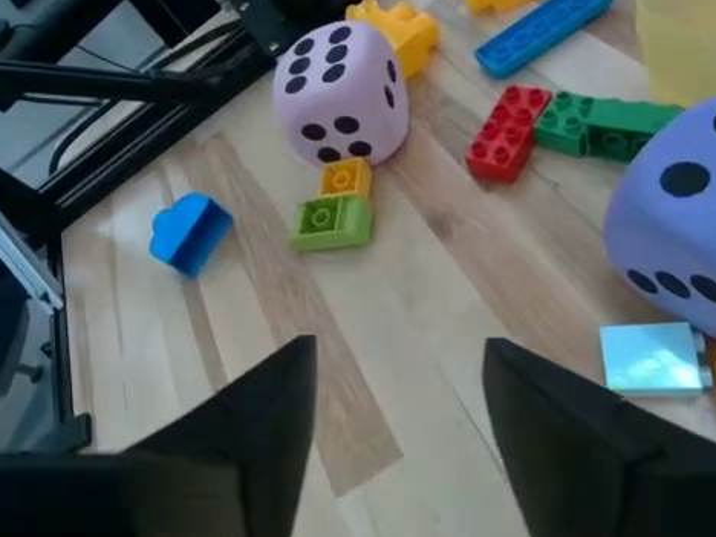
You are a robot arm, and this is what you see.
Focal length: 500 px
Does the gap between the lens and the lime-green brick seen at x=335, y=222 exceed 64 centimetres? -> Nope
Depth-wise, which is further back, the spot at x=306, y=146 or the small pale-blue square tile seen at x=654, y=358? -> spot at x=306, y=146
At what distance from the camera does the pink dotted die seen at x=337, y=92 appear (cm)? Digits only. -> 32.4
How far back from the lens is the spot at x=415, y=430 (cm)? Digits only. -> 27.9
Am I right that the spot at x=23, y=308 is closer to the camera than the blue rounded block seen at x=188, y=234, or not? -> Nope
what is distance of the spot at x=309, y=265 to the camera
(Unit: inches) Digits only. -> 14.5
